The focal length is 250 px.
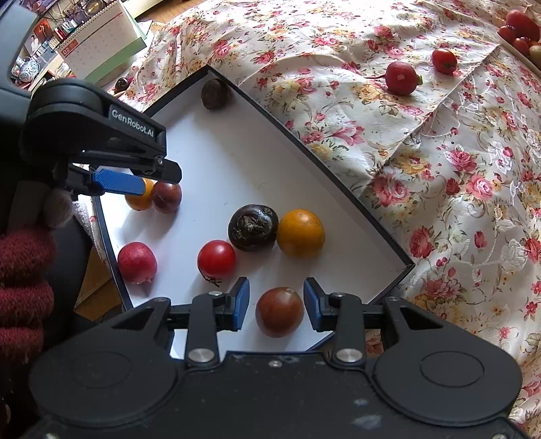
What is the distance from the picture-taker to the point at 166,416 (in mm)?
35

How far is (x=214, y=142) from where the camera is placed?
270mm

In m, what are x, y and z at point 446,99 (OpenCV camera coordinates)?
(0.171, -0.123, 0.192)

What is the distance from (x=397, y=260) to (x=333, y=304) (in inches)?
4.60

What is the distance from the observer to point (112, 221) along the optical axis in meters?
0.254

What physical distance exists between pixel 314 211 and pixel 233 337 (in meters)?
0.131

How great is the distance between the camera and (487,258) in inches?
5.64

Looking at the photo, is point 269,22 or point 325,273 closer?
point 325,273

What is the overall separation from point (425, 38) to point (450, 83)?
4.12 inches

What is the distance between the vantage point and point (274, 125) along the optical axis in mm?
221

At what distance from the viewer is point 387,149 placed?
0.627ft

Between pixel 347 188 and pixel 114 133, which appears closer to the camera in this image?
pixel 114 133

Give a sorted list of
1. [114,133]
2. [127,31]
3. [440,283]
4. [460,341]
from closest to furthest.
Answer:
[460,341]
[114,133]
[440,283]
[127,31]

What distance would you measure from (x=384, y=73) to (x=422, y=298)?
0.776 ft

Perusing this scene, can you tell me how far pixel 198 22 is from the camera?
0.355 m

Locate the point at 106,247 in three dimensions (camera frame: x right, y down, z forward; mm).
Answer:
(-177, 27, 217)

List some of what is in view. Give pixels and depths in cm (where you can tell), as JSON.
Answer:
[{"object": "floral cloth", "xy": [439, 202], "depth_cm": 17.5}, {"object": "orange fruit", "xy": [300, 232], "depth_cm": 18.6}, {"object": "box", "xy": [315, 174]}, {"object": "dark red-brown tomato", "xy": [279, 311]}, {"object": "dark red plum", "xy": [166, 197], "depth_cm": 23.3}]

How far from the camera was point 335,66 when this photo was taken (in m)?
0.239
